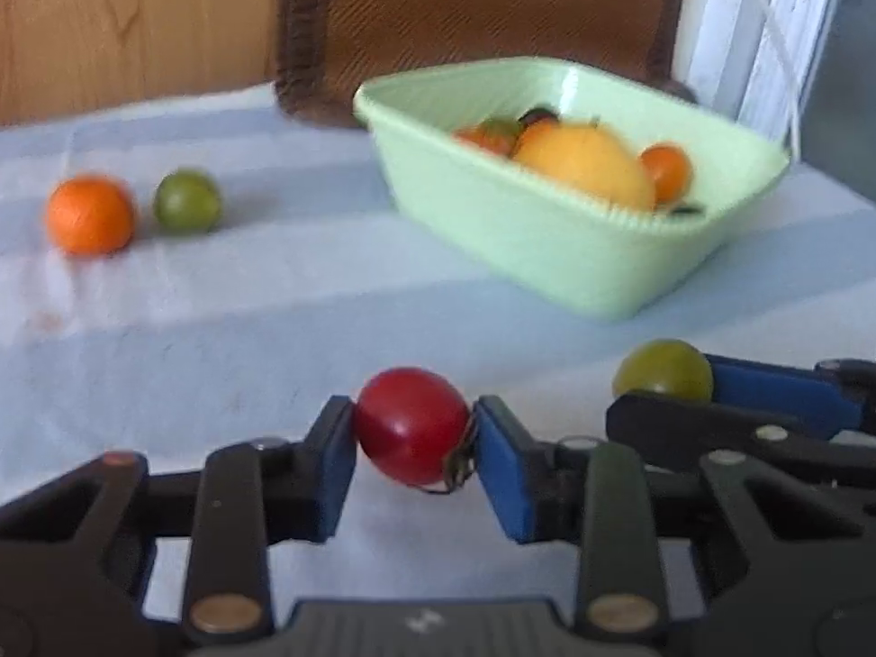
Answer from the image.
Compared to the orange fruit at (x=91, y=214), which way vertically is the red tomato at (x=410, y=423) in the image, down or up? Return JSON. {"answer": "down"}
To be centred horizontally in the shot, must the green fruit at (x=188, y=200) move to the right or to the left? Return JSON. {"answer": "right"}
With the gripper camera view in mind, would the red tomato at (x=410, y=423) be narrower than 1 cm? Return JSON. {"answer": false}
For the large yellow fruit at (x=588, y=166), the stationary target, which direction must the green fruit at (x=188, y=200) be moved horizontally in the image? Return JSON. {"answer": "right"}
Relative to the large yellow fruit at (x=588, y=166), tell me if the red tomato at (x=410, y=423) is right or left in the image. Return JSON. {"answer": "left"}
